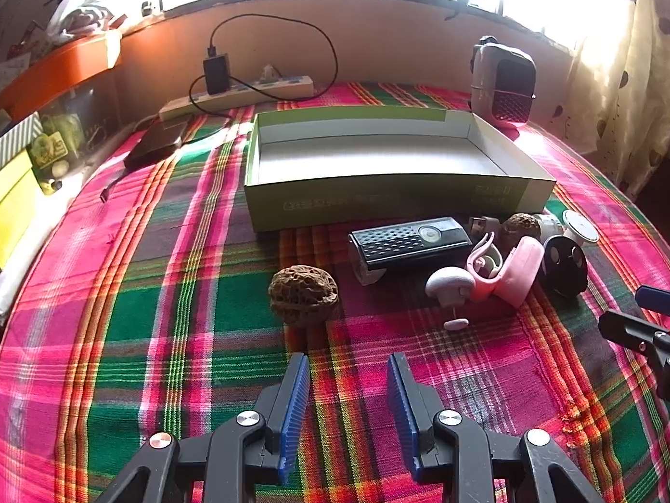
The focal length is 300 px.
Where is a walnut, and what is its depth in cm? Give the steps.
Location: (302, 292)
Edge pixels: (270, 305), (336, 285)
Span in the image = sqrt((336 - 270)**2 + (305 - 285)**2) = 69 px
Real span ~ 3.1 cm
Depth = focal length * real span / span in the image = 300 * 3.1 / 69 = 13.5 cm
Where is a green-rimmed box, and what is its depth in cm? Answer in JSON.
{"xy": [321, 164], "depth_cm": 24.1}
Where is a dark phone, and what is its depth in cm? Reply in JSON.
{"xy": [161, 139], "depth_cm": 28.0}
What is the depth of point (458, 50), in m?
0.446
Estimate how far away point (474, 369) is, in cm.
13.0
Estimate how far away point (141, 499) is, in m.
0.044
